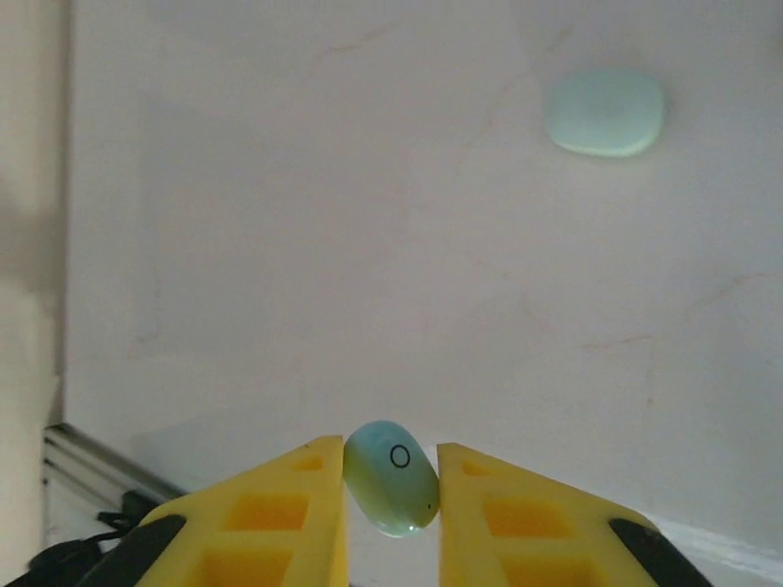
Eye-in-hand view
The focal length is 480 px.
If each had a box made to fit it snugly and you swapped their boxes, which would not fit in its new box, the pale blue earbud at 394,483 or the closed mint case at 604,111? -> the closed mint case
Compared with the closed mint case at 604,111, is the pale blue earbud at 394,483 the object that calls for a wider grip from the robot hand? -> no
